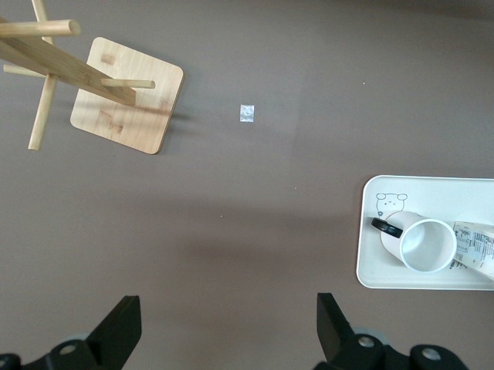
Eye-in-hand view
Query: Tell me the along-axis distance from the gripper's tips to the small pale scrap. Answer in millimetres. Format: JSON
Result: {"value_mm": 385}
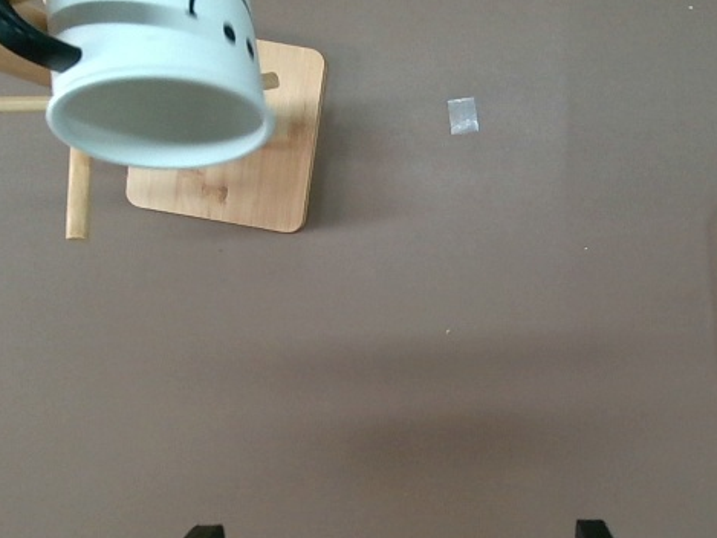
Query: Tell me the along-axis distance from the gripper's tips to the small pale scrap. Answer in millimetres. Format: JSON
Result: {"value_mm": 378}
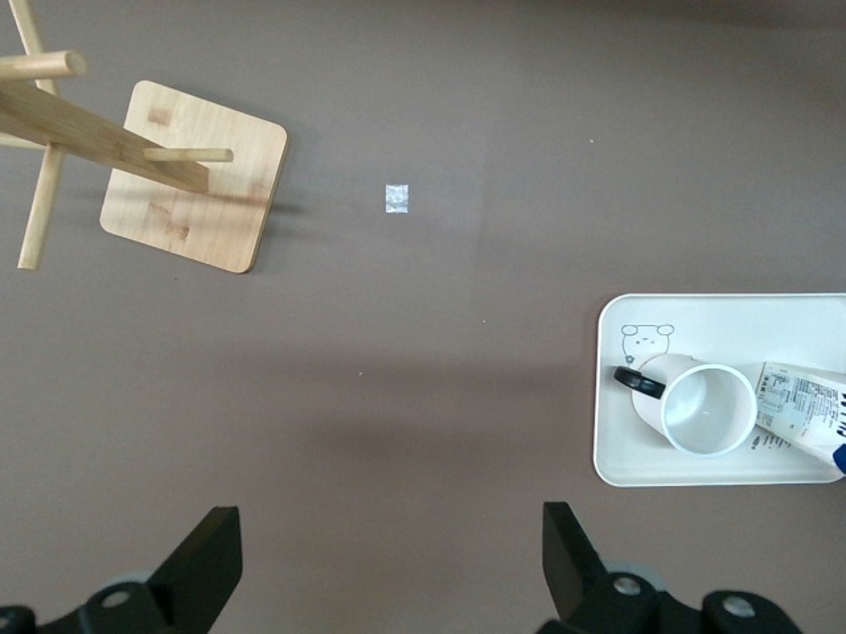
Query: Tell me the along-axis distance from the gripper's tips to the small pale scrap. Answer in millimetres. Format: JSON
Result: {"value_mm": 394}
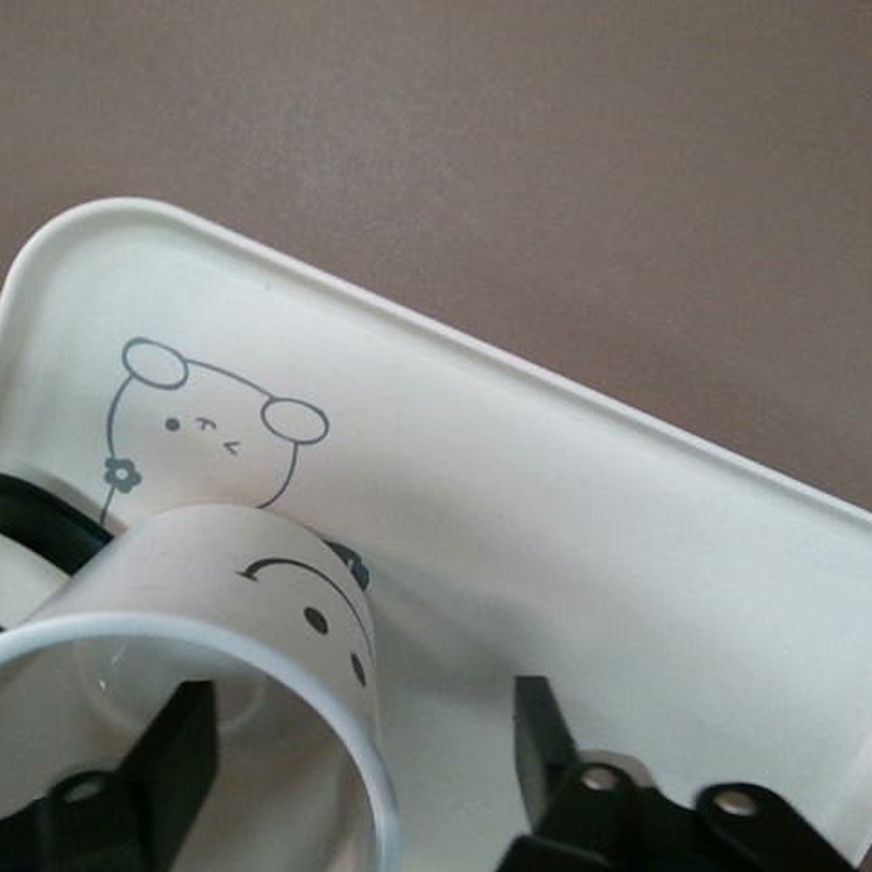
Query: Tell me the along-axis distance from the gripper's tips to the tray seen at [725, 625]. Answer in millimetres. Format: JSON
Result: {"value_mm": 59}
